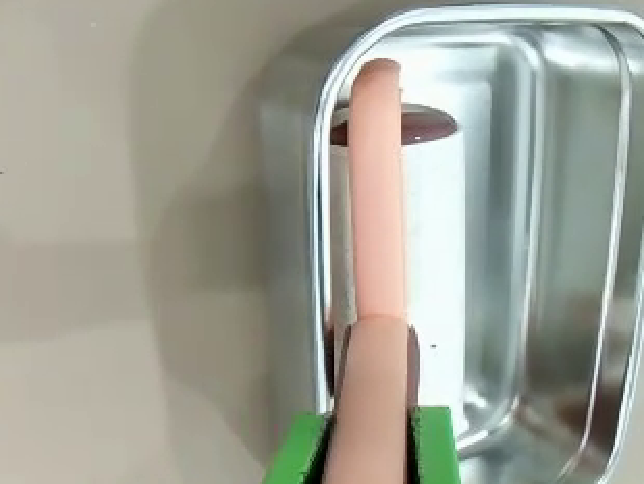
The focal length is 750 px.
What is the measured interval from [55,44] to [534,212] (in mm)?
178

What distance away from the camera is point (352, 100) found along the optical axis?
169 millimetres

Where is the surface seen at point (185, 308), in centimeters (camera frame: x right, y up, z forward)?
(-4.1, -2.0, 22.4)

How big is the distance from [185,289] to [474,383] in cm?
13.2

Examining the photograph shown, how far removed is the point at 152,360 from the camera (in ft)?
0.733

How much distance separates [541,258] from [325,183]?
138 mm

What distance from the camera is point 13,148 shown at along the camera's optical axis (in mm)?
186

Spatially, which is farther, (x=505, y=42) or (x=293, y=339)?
(x=505, y=42)

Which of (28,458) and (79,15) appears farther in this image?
(28,458)

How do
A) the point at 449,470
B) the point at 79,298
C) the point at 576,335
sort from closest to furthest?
1. the point at 449,470
2. the point at 79,298
3. the point at 576,335

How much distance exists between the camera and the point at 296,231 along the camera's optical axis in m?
0.199

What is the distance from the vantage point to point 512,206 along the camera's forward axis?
0.894ft

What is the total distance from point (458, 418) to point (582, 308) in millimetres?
65

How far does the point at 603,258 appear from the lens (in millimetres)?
253

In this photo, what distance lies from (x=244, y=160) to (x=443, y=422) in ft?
0.357

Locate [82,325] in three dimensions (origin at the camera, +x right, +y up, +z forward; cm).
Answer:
(-6.9, -2.4, 20.9)

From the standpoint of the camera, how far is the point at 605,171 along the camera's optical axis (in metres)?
0.243

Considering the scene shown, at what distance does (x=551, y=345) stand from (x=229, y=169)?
14.7cm

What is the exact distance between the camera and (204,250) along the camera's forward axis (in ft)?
0.728

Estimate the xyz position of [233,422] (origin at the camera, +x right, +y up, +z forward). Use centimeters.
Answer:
(-3.0, -6.0, 24.4)

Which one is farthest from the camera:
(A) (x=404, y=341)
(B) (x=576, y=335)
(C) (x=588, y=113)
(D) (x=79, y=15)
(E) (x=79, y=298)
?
(B) (x=576, y=335)

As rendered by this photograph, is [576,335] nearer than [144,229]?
No

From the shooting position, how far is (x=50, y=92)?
0.187 m
